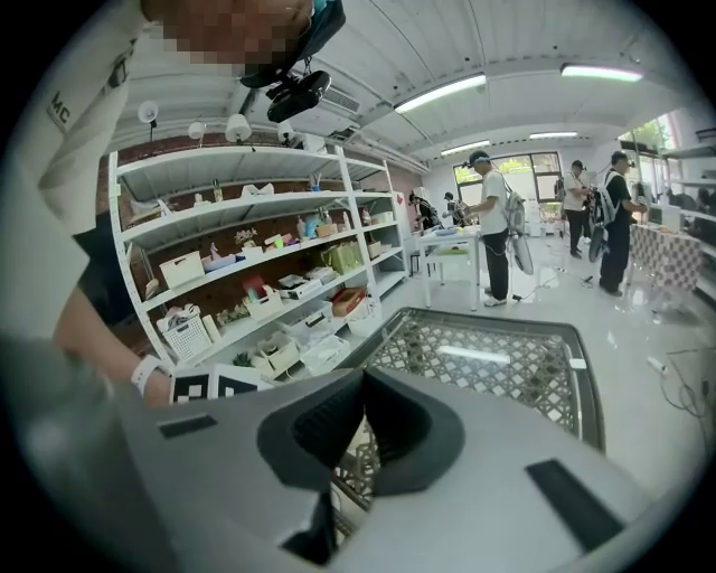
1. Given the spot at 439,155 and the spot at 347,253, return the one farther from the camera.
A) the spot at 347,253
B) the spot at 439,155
B) the spot at 439,155
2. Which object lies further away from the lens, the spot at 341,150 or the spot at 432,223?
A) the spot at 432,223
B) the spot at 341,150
A) the spot at 432,223
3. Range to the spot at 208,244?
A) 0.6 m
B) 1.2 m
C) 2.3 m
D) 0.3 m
B) 1.2 m
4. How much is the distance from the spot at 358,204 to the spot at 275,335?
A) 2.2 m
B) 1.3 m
A) 2.2 m
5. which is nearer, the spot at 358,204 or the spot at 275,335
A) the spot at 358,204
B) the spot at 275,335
B) the spot at 275,335
